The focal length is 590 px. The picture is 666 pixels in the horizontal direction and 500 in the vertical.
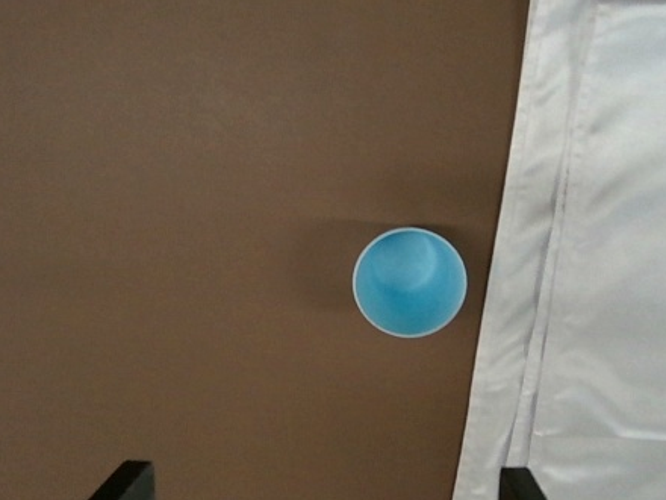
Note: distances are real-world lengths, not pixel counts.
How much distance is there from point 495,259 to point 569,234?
0.062 meters

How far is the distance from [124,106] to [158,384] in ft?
0.752

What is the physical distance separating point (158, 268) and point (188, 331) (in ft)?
0.188

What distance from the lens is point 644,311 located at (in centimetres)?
46.5

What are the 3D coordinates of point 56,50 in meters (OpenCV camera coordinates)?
(-0.210, -0.152, 0.463)

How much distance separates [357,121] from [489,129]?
0.102 m

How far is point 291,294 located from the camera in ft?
1.592

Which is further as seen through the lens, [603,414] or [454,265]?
[603,414]

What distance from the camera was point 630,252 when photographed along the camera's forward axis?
0.458m

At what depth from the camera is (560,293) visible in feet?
1.533

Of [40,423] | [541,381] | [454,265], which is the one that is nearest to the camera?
[454,265]

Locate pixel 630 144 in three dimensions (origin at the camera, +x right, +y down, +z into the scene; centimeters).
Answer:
(23.0, -8.2, 44.4)

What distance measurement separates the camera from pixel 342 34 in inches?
17.58

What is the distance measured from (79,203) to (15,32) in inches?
5.31

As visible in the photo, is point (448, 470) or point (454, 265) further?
point (448, 470)

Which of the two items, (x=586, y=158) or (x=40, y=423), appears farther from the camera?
(x=40, y=423)

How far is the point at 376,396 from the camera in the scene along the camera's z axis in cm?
49.5

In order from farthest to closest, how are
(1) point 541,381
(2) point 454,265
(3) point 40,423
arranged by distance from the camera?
(3) point 40,423
(1) point 541,381
(2) point 454,265

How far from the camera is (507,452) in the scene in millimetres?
494

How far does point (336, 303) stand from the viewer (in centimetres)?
48.4

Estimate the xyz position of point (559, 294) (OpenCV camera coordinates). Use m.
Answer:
(0.185, 0.036, 0.468)

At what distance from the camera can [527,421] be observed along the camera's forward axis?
488 millimetres

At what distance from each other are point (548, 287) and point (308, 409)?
0.227 meters
